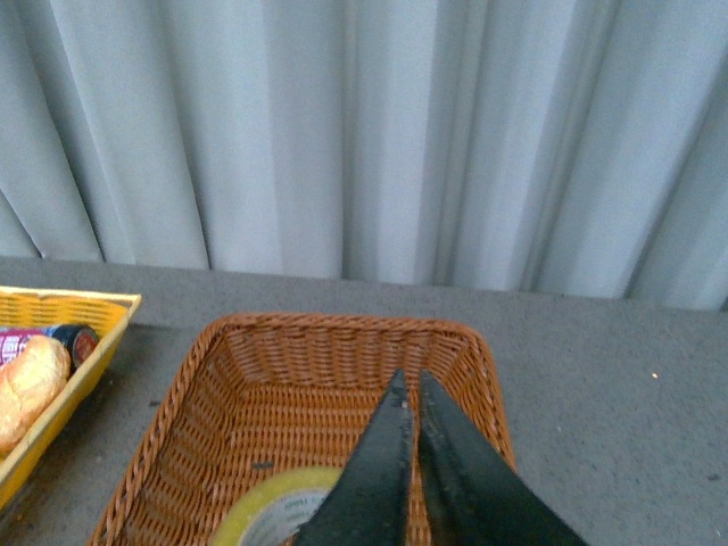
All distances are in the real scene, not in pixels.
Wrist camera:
Query: For the log: distance between the point at (216, 54) and the point at (638, 393)?
Result: Roughly 52.0 centimetres.
Query: Going by depth from the camera, is the point at (216, 54) the nearer one relative to the point at (709, 521)?
Result: No.
Query: What's the extra depth of the point at (197, 156) beyond the point at (228, 24)?
Result: Roughly 9.4 centimetres.
Query: Camera-to-point at (576, 209) range?
Result: Roughly 52.8 centimetres.
Query: Need depth of the point at (240, 253) from the camera.
Result: Roughly 57.3 centimetres.
Query: Depth estimate for the point at (638, 393), please.
Result: Roughly 42.5 centimetres.
